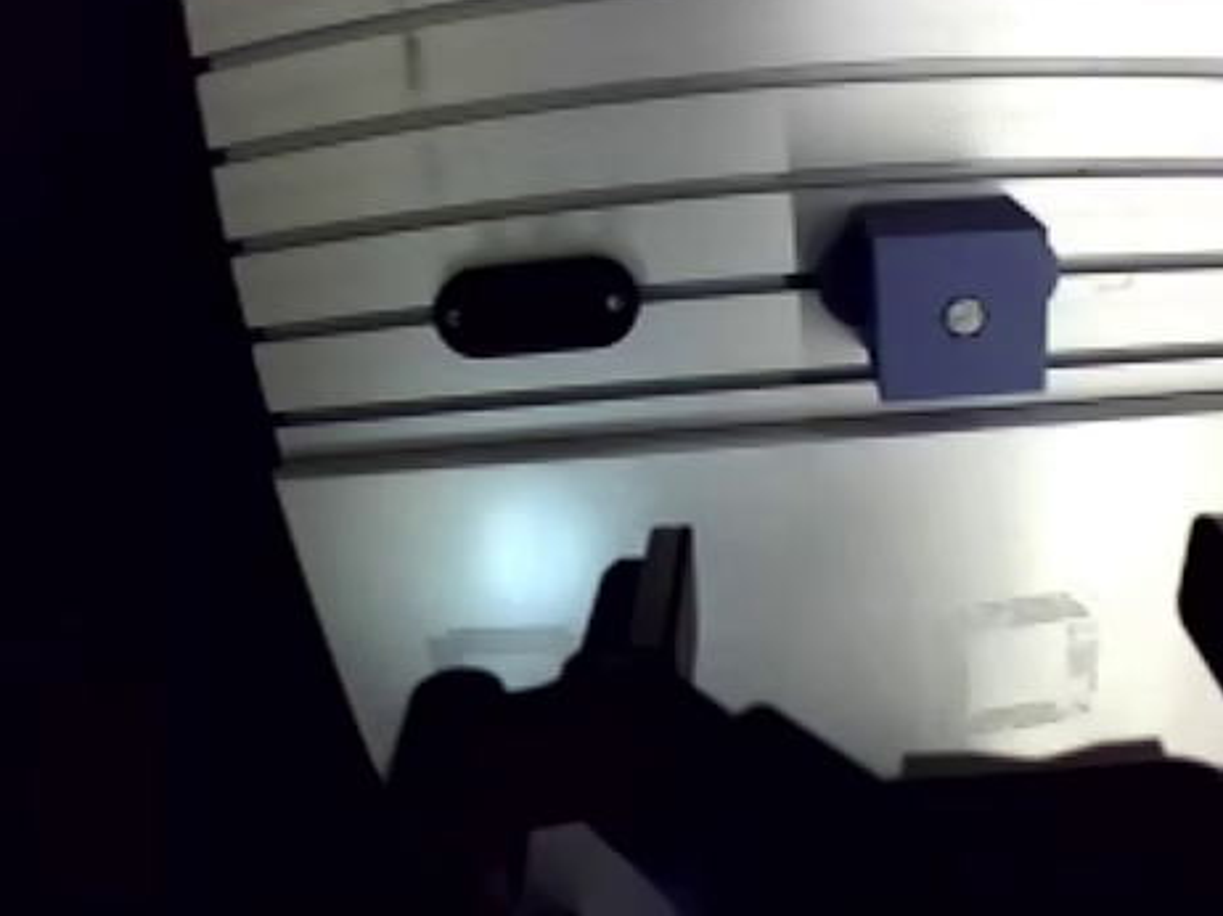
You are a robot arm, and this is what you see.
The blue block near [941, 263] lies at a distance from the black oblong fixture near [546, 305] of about 190 mm.
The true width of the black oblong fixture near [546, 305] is 44 mm.
